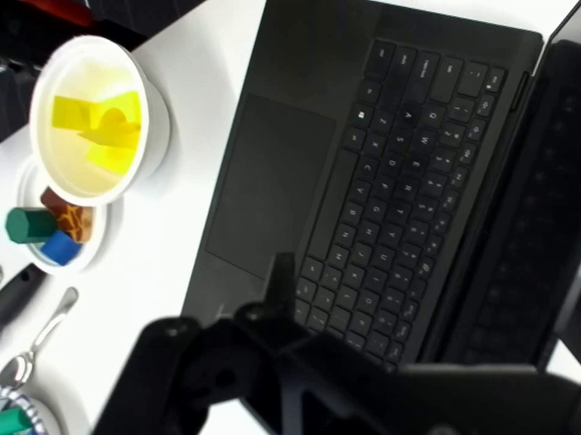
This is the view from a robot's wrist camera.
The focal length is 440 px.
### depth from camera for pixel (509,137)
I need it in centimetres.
~29.8 centimetres

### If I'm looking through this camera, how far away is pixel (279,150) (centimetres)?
~38.4 centimetres

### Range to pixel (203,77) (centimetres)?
~43.3 centimetres

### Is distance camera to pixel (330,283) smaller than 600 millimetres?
Yes

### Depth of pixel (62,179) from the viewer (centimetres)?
~45.2 centimetres

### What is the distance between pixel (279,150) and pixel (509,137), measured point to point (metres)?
~0.183 metres

